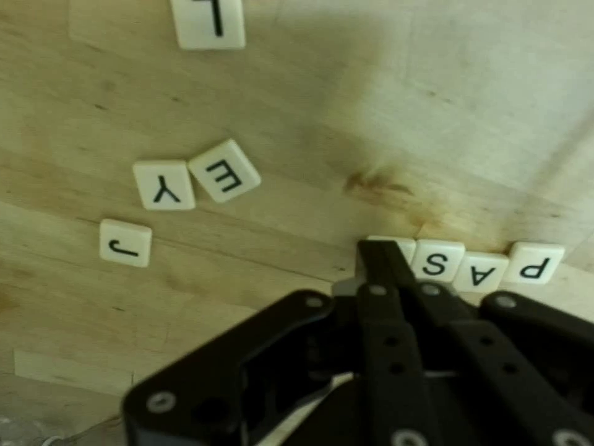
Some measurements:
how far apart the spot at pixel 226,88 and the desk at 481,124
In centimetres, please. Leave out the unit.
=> 8.2
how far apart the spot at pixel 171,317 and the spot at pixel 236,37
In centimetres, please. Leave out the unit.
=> 13.0
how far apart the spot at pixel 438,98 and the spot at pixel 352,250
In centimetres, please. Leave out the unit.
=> 6.7
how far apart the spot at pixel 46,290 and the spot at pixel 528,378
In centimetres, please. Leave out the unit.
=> 19.0
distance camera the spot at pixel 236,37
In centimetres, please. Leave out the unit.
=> 12.9
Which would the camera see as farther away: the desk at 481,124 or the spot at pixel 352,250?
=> spot at pixel 352,250
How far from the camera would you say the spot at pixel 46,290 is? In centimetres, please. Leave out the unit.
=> 19.8
